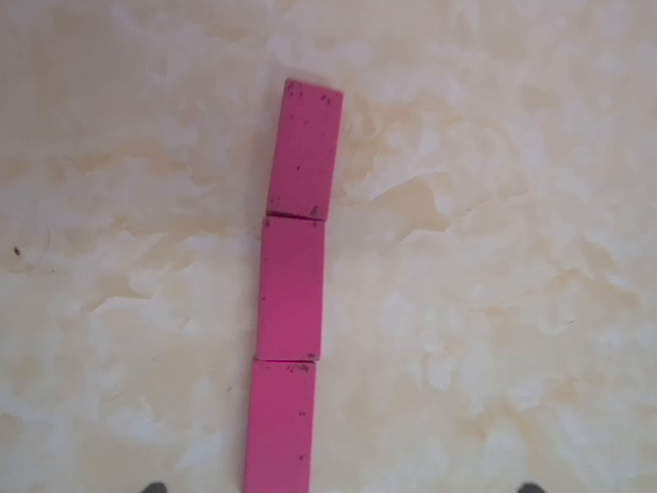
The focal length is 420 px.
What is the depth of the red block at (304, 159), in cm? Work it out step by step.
Physical span ≈ 5.9 cm
Opposite edges: (296, 216), (315, 85)
Apparent span = √((315 − 296)² + (216 − 85)²) = 132 px
Distance from the camera = focal length × physical span / apparent span = 420 × 5.9 / 132 = 18.8 cm
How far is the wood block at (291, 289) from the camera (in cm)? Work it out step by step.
Physical span ≈ 2.8 cm
Opposite edges: (259, 287), (322, 291)
Apparent span = √((322 − 259)² + (291 − 287)²) = 63 px
Distance from the camera = focal length × physical span / apparent span = 420 × 2.8 / 63 = 18.7 cm
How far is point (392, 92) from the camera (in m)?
0.22
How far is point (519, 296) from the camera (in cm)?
22.3
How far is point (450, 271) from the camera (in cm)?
21.7
